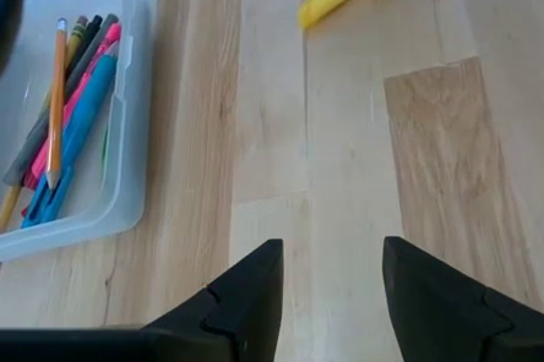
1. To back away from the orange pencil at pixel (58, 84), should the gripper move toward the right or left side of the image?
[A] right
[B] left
[A] right
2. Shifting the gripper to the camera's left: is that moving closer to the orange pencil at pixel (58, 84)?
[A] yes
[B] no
[A] yes
